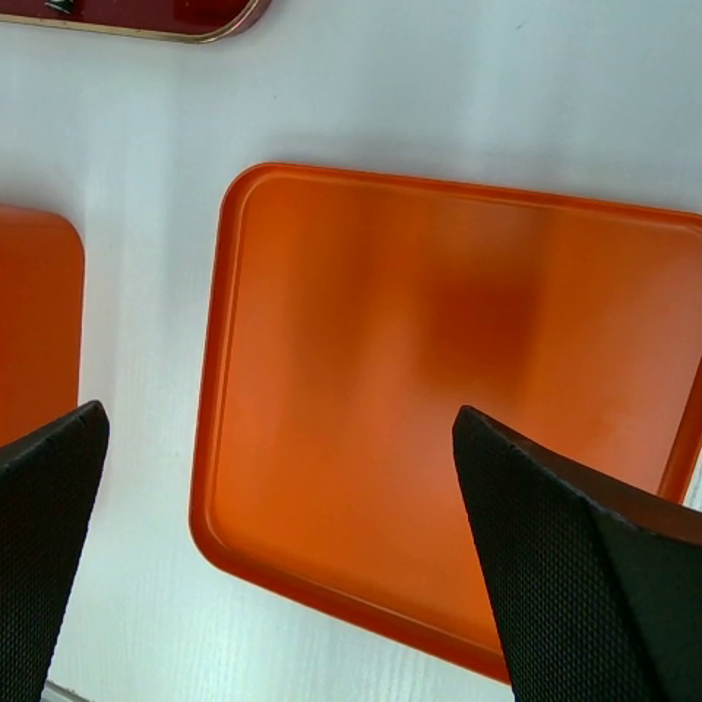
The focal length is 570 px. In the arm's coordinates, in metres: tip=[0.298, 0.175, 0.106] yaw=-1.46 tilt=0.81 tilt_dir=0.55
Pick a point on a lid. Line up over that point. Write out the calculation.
Lid: pixel (382, 303)
Spot straight below the gripper: (372, 363)
Gap right in the image ≈ 0.004 m
Gap up in the image ≈ 0.025 m
Image right, in the arm's axes = (cos(yaw), sin(yaw)) = (cos(-1.46), sin(-1.46)) = (0.111, -0.994)
Image up, in the arm's axes = (-sin(yaw), cos(yaw)) = (0.994, 0.111)
Move = gap right · image right + gap up · image up = 0.004 · (0.111, -0.994) + 0.025 · (0.994, 0.111) = (0.025, -0.001) m
Goal = tip + move = (0.298, 0.175) + (0.025, -0.001) = (0.323, 0.174) m
Distance to move = √(0.025² + (-0.001)²) = 0.025 m
Lined up to begin with (within 0.02 m)? 0.025 ≥ 0.02, so no
